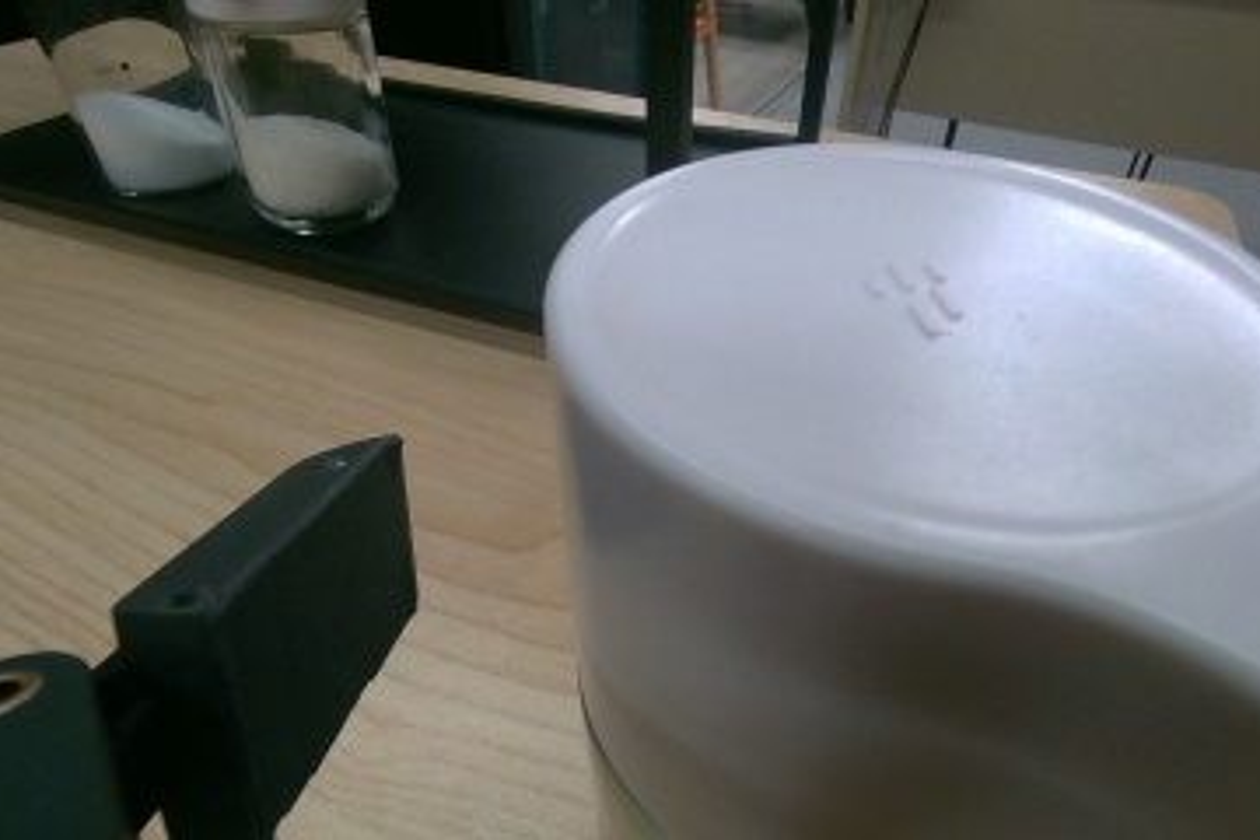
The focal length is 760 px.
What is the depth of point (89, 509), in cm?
21.0
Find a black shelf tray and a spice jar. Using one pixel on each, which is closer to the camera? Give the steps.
Black shelf tray: pixel (516, 166), depth ≈ 37.3 cm
Spice jar: pixel (288, 47), depth ≈ 26.3 cm
Compare the depths: 26.3 < 37.3
Closer: spice jar
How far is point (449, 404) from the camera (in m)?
0.25
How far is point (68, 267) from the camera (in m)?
0.31
